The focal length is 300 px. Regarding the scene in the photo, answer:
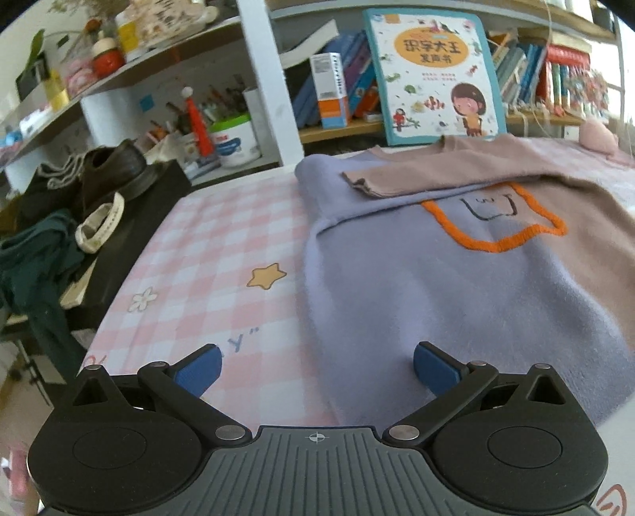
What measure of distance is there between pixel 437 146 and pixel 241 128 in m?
0.366

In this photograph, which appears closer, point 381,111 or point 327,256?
point 327,256

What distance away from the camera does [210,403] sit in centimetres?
17.1

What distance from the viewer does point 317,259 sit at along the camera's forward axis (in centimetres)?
25.3

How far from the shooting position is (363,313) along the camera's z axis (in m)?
0.193

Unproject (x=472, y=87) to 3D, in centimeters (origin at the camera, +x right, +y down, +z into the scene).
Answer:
(28.9, -35.0, 42.0)

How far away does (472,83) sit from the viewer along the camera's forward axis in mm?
417

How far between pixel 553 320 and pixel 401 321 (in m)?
0.105

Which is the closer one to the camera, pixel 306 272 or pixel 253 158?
pixel 306 272

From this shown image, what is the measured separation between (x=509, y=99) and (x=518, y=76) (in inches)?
2.95

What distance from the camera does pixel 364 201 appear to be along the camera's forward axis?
0.985 ft

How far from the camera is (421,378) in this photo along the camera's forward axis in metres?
0.136

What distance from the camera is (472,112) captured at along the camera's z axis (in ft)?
1.434

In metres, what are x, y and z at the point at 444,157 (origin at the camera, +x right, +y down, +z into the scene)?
(0.166, -0.153, 0.345)

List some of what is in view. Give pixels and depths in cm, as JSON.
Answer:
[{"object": "checked tablecloth", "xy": [222, 246], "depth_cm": 32.4}]

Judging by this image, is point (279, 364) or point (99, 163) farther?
point (99, 163)

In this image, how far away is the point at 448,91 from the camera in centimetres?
43.0

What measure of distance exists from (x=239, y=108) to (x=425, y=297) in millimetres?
623
